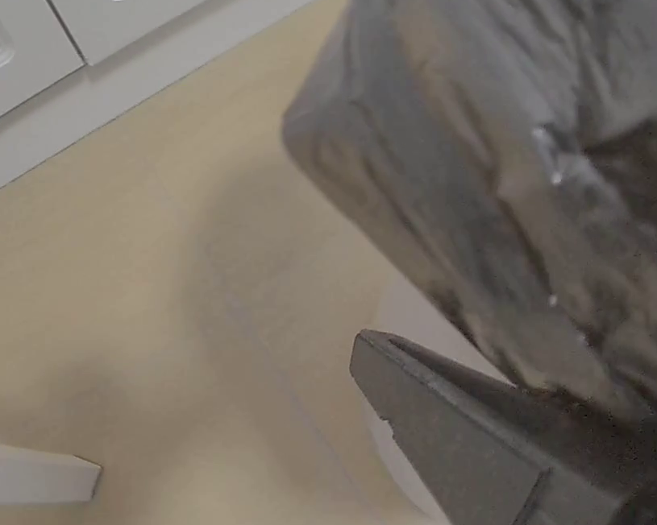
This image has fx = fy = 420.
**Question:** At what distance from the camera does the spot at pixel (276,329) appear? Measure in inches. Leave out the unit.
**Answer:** 11.9

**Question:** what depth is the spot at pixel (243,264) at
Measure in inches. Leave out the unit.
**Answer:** 12.8

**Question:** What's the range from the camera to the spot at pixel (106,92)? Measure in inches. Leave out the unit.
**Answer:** 14.0

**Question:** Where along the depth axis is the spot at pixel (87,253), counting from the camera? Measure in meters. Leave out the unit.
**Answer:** 0.327

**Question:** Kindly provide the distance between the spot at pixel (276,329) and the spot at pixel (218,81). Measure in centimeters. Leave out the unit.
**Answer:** 27.0

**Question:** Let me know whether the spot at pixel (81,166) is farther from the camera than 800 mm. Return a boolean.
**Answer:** false

